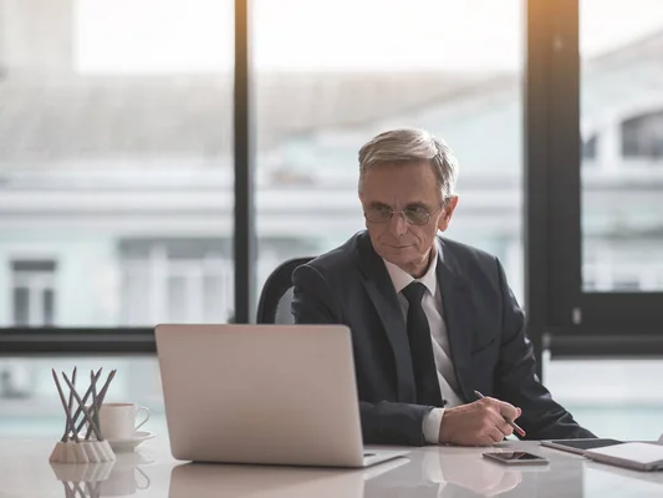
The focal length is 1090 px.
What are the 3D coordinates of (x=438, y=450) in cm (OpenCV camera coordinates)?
(20, 37, 200)

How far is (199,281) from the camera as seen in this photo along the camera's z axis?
6890 millimetres

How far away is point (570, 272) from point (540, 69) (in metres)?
0.71

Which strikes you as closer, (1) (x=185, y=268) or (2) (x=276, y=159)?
(2) (x=276, y=159)

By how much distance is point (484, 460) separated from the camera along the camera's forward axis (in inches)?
73.6

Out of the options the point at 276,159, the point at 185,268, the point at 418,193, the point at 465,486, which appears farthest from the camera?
the point at 185,268

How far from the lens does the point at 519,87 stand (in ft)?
13.1

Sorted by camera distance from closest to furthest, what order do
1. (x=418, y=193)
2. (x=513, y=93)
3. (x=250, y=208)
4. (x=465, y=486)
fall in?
1. (x=465, y=486)
2. (x=418, y=193)
3. (x=250, y=208)
4. (x=513, y=93)

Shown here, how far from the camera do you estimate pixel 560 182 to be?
3782mm

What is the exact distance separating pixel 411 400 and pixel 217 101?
2.12m

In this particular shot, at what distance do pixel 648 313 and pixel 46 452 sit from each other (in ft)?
7.91

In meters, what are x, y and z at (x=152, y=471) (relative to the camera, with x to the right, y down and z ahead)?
(-0.30, 0.37, 1.81)

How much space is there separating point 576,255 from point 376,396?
1.68 metres

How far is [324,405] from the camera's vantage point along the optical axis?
1.73m

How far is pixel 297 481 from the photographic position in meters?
1.69

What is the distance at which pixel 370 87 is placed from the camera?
16.6 feet

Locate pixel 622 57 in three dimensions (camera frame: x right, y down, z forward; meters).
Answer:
(1.04, -0.68, 3.90)

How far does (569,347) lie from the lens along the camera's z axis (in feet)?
12.4

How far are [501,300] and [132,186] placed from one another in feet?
10.4

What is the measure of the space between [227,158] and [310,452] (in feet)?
7.36

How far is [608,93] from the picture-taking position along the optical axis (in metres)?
3.93

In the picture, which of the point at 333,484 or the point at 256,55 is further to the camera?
the point at 256,55

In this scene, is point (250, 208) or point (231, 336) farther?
point (250, 208)
